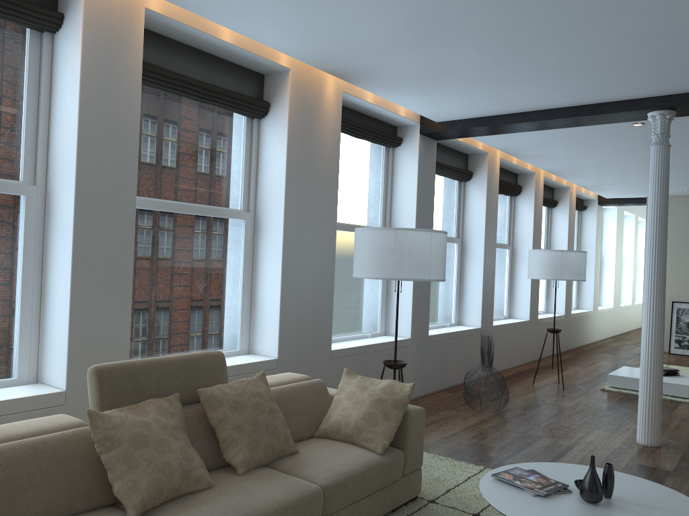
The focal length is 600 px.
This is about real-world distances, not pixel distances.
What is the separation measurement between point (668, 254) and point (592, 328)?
2121mm

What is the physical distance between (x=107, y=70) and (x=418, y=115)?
145 inches

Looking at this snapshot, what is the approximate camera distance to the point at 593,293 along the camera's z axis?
12.4 meters

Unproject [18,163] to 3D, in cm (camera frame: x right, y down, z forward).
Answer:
(-191, -55, 349)

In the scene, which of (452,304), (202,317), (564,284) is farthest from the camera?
(564,284)

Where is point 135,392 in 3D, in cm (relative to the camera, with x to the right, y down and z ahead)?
(-100, 65, 286)

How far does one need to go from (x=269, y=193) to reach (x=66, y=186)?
1.75m

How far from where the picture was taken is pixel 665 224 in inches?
203

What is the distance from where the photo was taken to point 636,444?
5.16m

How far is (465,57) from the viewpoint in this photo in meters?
4.34

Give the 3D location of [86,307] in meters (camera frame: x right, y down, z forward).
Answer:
(-1.49, 0.29, 3.46)

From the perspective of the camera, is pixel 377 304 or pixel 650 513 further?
pixel 377 304

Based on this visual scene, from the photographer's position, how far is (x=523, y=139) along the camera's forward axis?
22.9 ft

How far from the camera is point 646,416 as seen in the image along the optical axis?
5147 mm

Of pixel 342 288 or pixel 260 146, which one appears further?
pixel 342 288

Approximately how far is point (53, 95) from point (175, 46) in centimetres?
102

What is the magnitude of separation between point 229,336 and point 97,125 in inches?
78.3

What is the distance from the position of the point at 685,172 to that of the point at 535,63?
5635 millimetres

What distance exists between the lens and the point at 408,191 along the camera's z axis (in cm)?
652

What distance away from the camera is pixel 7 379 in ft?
11.3

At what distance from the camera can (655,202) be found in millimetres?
5168

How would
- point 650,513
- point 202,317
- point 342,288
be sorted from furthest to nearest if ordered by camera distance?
point 342,288, point 202,317, point 650,513
